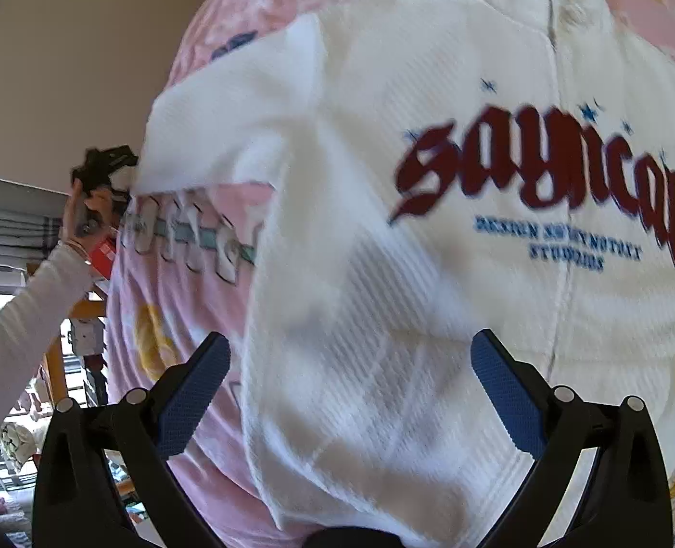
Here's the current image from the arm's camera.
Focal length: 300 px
Taking depth into account, pixel (309, 427) and pixel (159, 214) are 354 mm apart.
Between pixel (159, 214) and pixel (370, 293), the one that lies farther from the camera is pixel (159, 214).
In camera coordinates, pixel (484, 397) has a depth of 220 mm.
The range from the camera to pixel (309, 427) is 278 mm.
The distance from the camera to pixel (122, 325) is 407 mm.
From where the picture was taken, pixel (197, 118) is about 350 mm away.
The distance from the camera to pixel (517, 455) is 202 mm.
